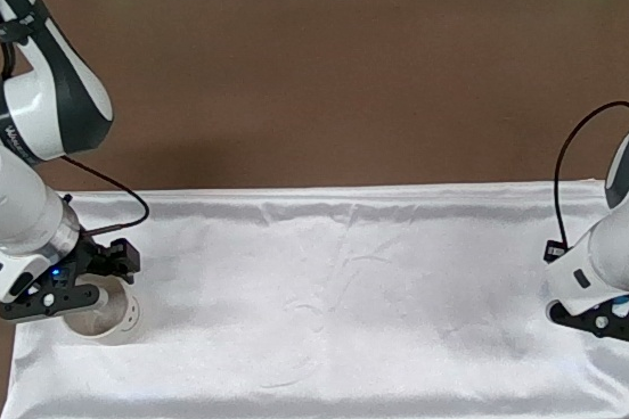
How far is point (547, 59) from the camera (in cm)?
120.0
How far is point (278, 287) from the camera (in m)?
1.080
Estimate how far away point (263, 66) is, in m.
1.201
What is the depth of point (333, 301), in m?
1.062
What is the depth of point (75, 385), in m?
1.033
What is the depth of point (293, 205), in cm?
110.3
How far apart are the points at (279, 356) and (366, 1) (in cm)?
58.6
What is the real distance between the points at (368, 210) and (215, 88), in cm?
32.2
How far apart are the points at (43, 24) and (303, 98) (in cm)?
50.3
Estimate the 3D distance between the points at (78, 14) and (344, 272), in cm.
62.7
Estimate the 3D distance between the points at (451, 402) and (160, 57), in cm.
70.3
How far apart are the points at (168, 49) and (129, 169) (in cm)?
21.3
